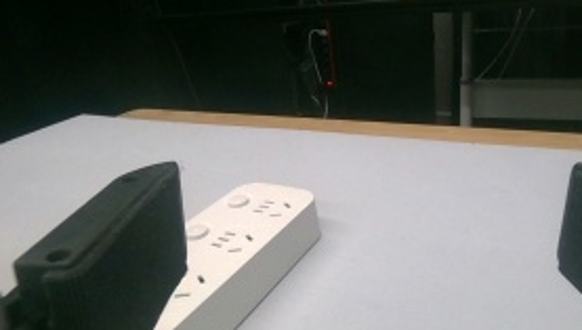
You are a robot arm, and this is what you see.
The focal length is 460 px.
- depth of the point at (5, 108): 1.25 m
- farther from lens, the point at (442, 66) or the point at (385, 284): the point at (442, 66)
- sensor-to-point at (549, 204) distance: 0.32 m
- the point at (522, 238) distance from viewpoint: 0.29 m
